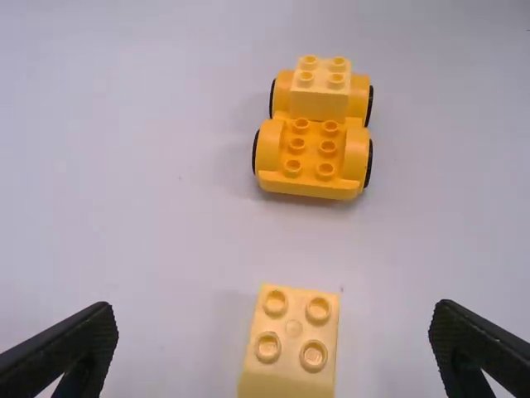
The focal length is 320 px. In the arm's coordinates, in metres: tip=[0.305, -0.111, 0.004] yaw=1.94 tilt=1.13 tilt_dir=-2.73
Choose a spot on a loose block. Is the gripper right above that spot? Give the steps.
Loose block: at (290, 384)
Going straight down, the gripper lands at: (280, 343)
Error right in the image ≈ 0.003 m
Error up in the image ≈ -0.013 m
Image right, in the arm's axes = (cos(yaw), sin(yaw)) = (cos(1.94), sin(1.94)) = (-0.361, 0.933)
Image up, in the arm's axes = (-sin(yaw), cos(yaw)) = (-0.933, -0.361)
Move = error right × image right + error up × image up = 0.003 × (-0.361, 0.933) + (-0.013) × (-0.933, -0.361) = (0.011, 0.007) m
New position = tip + move = (0.305, -0.111) + (0.011, 0.007) = (0.316, -0.104) m
Distance to move = √(0.011² + 0.007²) = 0.013 m
Lined up (within 0.02 m)? 0.013 < 0.02, so yes
